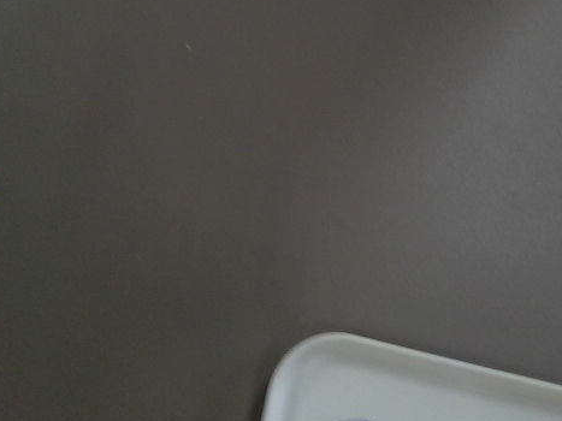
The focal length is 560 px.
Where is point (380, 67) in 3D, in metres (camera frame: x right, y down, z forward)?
(0.059, -0.084, 0.329)

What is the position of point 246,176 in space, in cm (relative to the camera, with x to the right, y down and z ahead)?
(-1.8, -1.8, 29.4)

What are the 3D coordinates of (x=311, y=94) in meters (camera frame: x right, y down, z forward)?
(0.017, -0.066, 0.317)

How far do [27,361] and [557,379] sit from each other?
0.25 meters

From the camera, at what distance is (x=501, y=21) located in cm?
35.0

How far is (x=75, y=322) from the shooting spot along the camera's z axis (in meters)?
0.26

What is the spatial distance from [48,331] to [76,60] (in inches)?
5.62

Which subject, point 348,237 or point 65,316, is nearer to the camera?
point 65,316

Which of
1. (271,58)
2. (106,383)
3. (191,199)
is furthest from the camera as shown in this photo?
(271,58)

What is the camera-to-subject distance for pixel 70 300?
0.865 ft

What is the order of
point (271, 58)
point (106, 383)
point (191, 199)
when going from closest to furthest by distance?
point (106, 383) < point (191, 199) < point (271, 58)

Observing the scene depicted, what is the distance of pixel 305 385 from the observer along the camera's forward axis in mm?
259

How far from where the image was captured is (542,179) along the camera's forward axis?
313 mm

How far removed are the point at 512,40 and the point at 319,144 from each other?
149mm

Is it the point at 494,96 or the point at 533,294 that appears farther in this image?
the point at 494,96

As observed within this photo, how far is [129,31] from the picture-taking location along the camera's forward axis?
0.32 m

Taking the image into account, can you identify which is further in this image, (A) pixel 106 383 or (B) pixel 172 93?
(B) pixel 172 93

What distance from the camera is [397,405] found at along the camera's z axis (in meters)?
0.26

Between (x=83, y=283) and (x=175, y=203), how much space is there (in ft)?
0.19

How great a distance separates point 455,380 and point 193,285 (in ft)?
0.44

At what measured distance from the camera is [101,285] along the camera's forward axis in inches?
10.51

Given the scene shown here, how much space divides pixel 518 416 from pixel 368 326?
84 millimetres

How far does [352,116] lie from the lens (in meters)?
0.32
